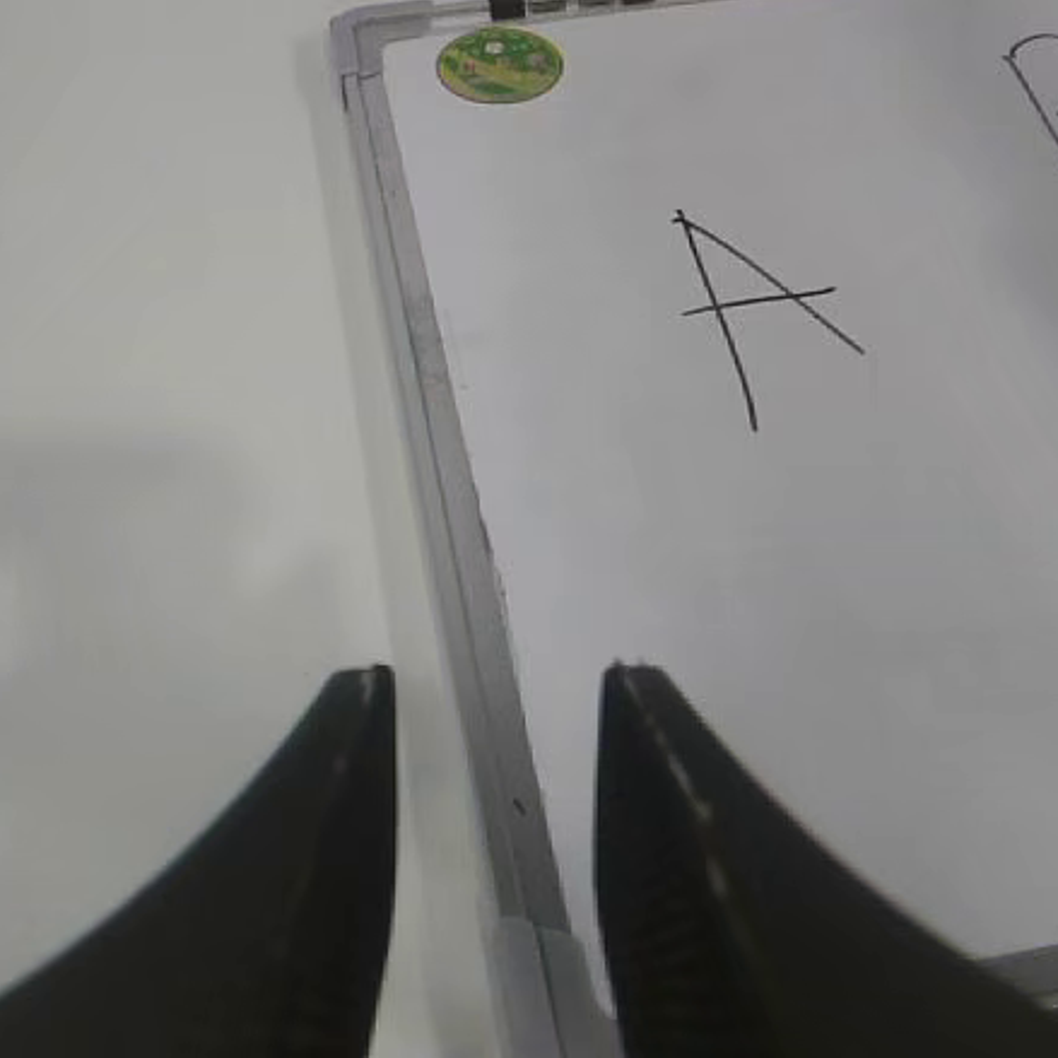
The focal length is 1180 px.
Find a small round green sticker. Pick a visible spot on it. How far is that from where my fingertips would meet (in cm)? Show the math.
Where the fingertips would meet: at (501, 790), depth ≈ 12.0 cm
Small round green sticker: at (500, 63), depth ≈ 51.8 cm
Forward = object depth − fingertip depth = 51.8 − 12.0 = 39.8 cm
Right of the fingertips ≈ 0.8 cm
Down from the fingertips ≈ -19.9 cm
Total distance = √(forward² + right² + down²) = √(39.8² + 0.8² + (-19.9)²) = 44.5 cm
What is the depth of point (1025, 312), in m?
0.433
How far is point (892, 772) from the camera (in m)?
0.330
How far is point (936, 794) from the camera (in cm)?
32.7
